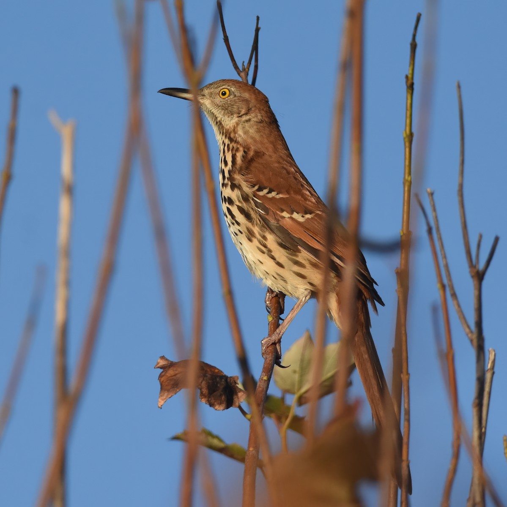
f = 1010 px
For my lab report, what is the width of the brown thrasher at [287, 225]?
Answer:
It's about 56 mm across.
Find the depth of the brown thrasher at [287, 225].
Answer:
Maybe 580 mm.
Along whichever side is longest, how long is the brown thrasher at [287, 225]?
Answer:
Approximately 260 mm.
